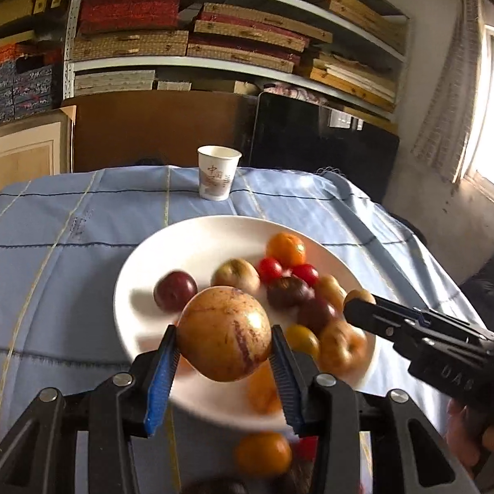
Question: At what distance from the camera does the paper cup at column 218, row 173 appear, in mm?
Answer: 399 millimeters

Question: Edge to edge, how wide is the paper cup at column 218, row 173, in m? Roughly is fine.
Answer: 0.06 meters

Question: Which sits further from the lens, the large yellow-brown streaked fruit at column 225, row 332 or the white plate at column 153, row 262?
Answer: The white plate

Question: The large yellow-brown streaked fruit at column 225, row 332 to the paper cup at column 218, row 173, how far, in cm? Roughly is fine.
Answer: 35 centimeters

